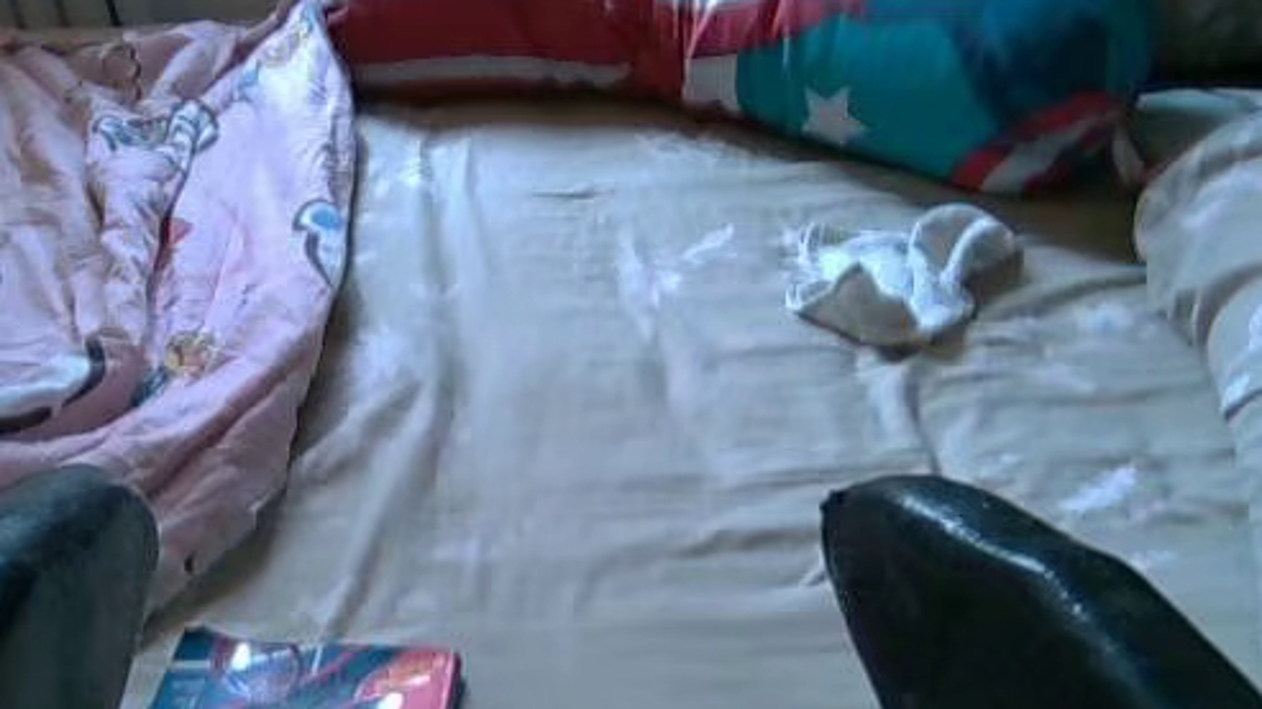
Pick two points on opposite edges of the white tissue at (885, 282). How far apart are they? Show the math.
Actual size ≈ 18.0 cm
Opposite edges: (786, 298), (998, 265)
Size in the image = √((998 - 786)² + (298 - 265)²) = 215 px
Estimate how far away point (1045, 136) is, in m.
0.864
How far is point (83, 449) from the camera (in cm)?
62.3
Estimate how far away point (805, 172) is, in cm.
97.0
